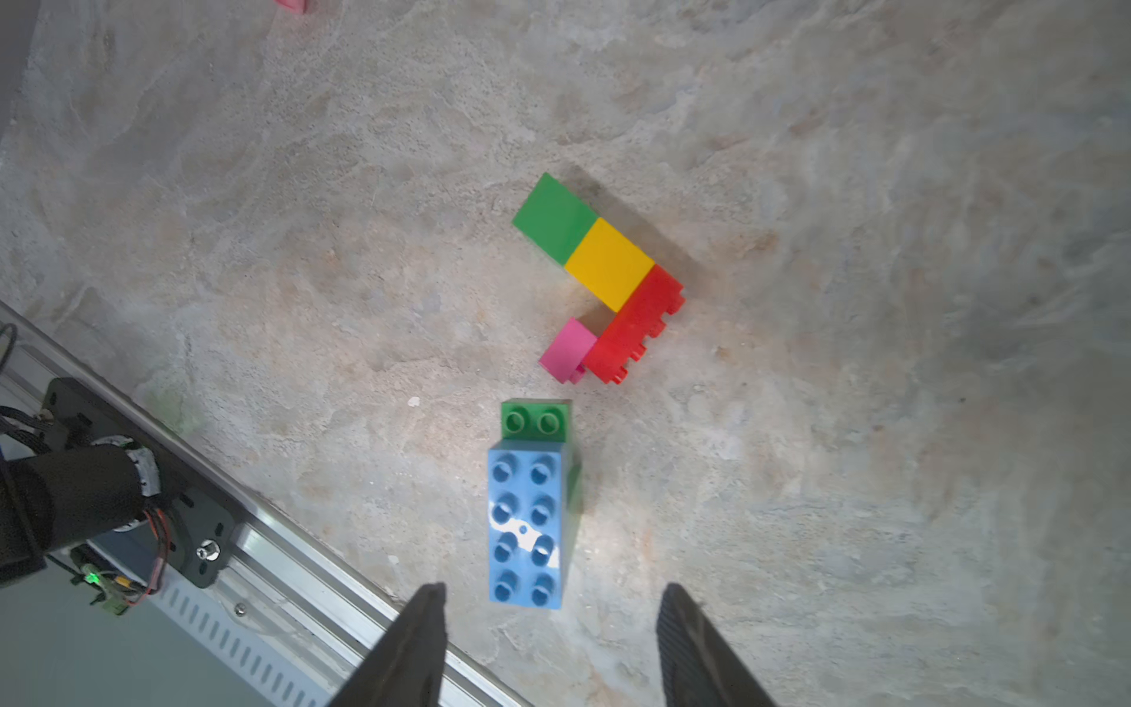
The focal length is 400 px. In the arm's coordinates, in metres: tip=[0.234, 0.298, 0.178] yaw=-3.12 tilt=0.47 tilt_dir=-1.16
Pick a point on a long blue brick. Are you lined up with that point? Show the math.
Long blue brick: pixel (526, 527)
Where the gripper would land: (601, 448)
Error right in the picture ≈ -0.024 m
Error up in the picture ≈ -0.011 m
Picture right, in the arm's axes = (cos(yaw), sin(yaw)) = (cos(-3.12), sin(-3.12)) = (-1.000, -0.022)
Picture up, in the arm's axes = (-sin(yaw), cos(yaw)) = (0.022, -1.000)
Move = error right × picture right + error up × picture up = -0.024 × (-1.000, -0.022) + (-0.011) × (0.022, -1.000) = (0.024, 0.012) m
Goal = tip + move = (0.234, 0.298) + (0.024, 0.012) = (0.258, 0.310) m
Distance to move = √(0.024² + 0.012²) = 0.027 m
Lined up (within 0.02 m)? 0.027 ≥ 0.02, so no
